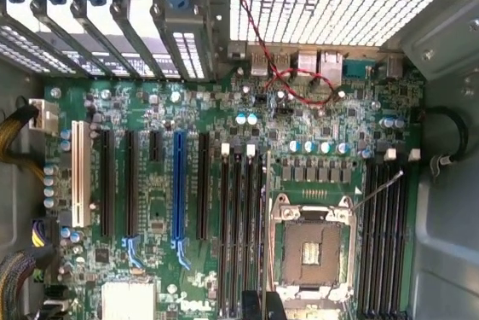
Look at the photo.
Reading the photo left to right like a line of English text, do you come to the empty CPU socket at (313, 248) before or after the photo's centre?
after
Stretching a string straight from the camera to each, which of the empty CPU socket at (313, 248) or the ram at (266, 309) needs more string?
the empty CPU socket
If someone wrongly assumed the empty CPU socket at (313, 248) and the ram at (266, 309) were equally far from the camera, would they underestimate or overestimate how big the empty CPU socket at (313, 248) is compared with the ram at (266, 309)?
underestimate
